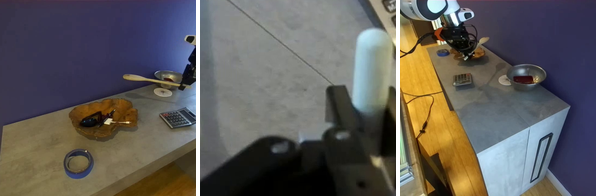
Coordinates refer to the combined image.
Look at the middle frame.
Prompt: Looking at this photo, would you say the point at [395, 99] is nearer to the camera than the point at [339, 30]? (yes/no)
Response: yes

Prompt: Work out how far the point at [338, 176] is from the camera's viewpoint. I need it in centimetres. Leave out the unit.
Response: 10.3

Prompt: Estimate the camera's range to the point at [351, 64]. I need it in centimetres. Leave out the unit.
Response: 31.9

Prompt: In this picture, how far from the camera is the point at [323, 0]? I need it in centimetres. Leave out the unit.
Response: 29.2

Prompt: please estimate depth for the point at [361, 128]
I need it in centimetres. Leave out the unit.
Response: 14.1

